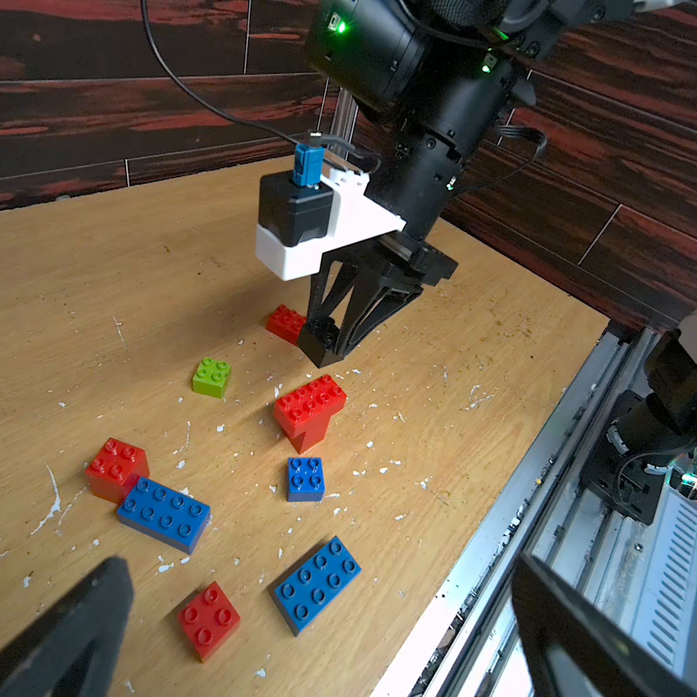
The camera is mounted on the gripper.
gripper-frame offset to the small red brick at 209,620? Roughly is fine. Measured from the fingertips in the end effector's frame, the small red brick at 209,620 lies 7 centimeters left, 19 centimeters down and 10 centimeters forward.
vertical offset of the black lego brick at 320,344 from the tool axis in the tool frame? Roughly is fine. Shift 5 centimeters down.
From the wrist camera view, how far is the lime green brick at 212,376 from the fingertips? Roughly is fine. The lime green brick at 212,376 is 32 centimeters away.
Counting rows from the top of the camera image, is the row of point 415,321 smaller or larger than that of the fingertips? The row number is smaller for point 415,321.
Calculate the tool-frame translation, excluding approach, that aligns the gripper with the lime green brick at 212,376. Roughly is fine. Move the gripper 10 centimeters left and 11 centimeters down.
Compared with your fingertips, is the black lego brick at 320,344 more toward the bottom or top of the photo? The black lego brick at 320,344 is closer to the top edge than the fingertips.
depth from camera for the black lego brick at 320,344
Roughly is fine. 31 centimeters or so.
